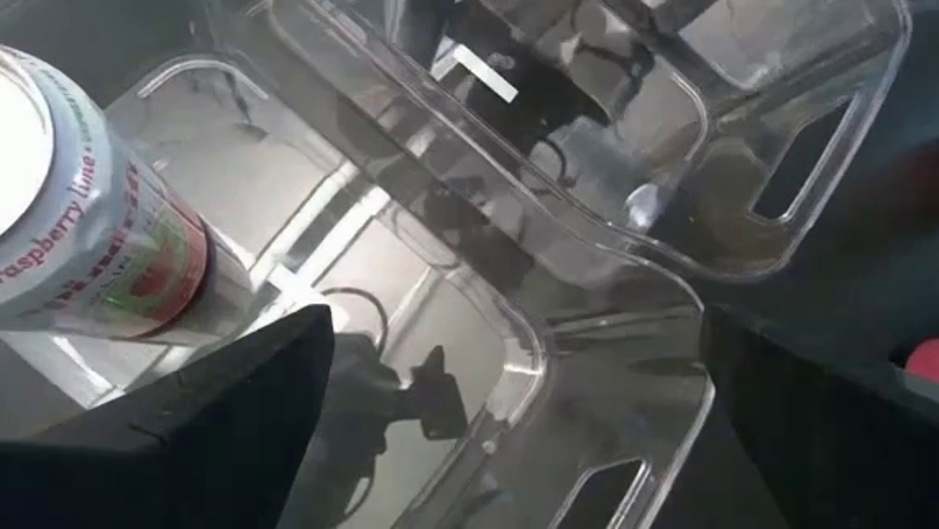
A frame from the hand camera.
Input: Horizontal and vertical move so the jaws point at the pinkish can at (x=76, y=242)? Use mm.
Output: 100 mm left / 14 mm up.
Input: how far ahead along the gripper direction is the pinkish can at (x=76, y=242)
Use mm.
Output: 15 mm.
